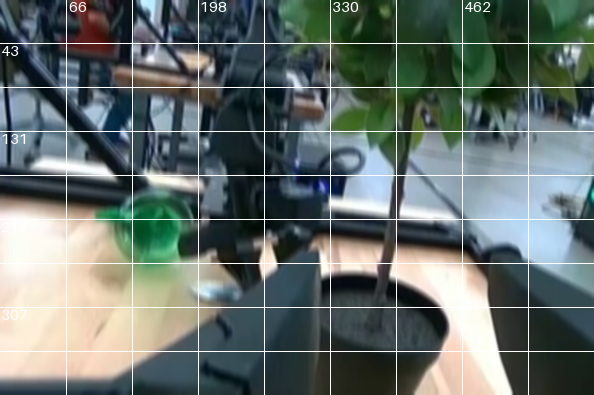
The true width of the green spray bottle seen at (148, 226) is 3 inches.
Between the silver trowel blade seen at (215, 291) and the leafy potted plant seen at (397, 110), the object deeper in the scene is the silver trowel blade.
